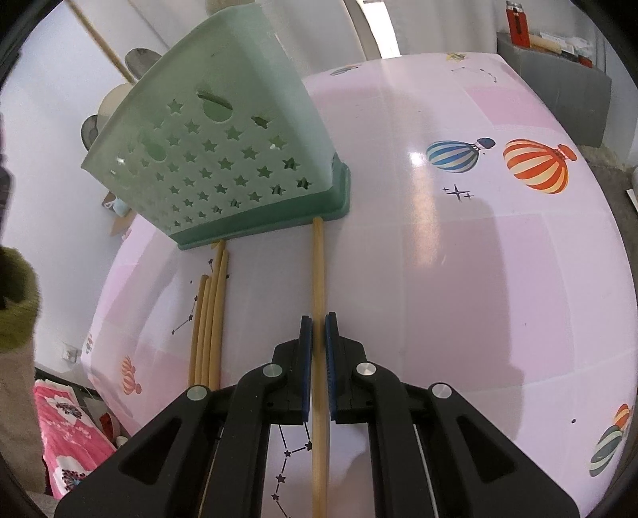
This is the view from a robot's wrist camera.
Prompt: The wooden chopstick @ (318, 271) closer than the surface at (316, 349)?
Response: no

Prompt: Is it the surface at (323, 292) or the surface at (418, 382) that's closer to the camera?
Response: the surface at (418, 382)

Prompt: Please estimate how far the surface at (446, 107) lies from the wooden chopstick @ (318, 271).
Response: approx. 20.0 cm

Prompt: distance camera the surface at (446, 107)
Response: approx. 17.5 cm

Prompt: What's the as-the-crow-flies distance from the surface at (442, 245) to the surface at (491, 173)?
Response: approx. 7.2 cm

Prompt: Depth estimate for the surface at (442, 245), please.
Response: approx. 12.1 cm

